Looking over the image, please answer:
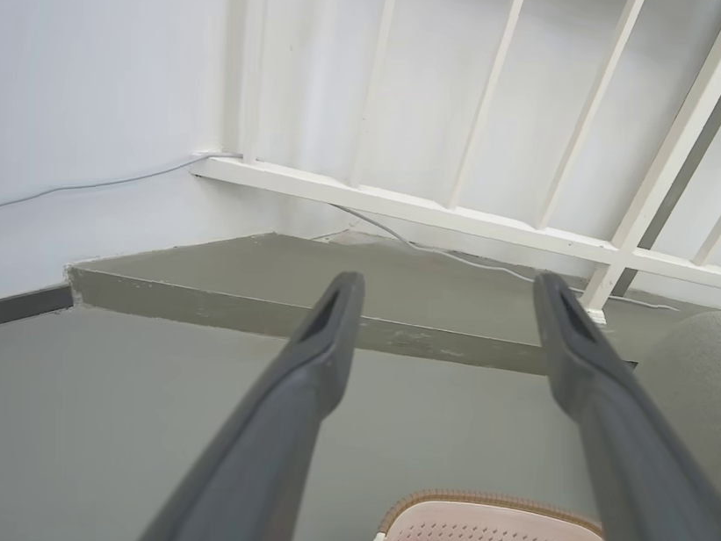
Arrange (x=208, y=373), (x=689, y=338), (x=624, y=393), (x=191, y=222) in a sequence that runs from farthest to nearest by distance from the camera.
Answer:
(x=191, y=222), (x=208, y=373), (x=689, y=338), (x=624, y=393)

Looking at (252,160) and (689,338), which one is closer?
(689,338)

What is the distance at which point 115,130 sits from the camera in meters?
0.69

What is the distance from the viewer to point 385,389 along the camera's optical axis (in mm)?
755

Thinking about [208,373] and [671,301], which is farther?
[671,301]

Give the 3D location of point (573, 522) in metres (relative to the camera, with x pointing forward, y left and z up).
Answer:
(0.453, -0.238, -0.286)

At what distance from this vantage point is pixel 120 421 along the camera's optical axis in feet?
2.10

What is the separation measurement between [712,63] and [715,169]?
361 mm

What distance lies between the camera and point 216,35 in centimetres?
70.3

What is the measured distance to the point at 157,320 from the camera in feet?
2.66

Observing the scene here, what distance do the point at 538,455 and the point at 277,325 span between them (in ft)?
1.66

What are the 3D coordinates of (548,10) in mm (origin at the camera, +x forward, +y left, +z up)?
(828, -387, 544)

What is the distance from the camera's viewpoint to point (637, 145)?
92.2 centimetres

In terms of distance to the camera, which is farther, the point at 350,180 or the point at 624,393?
the point at 350,180

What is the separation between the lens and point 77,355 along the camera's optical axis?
2.368 ft

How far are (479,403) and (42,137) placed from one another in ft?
2.56

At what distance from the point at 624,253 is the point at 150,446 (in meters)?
0.91

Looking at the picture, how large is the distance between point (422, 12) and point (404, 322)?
2.087 ft

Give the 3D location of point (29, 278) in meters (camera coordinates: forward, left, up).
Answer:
(0.743, 0.514, -0.013)

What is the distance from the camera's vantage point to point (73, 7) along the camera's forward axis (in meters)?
0.58

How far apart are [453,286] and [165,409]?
578 mm

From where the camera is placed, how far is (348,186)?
817 mm

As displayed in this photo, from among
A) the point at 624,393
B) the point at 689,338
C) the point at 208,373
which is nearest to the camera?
the point at 624,393
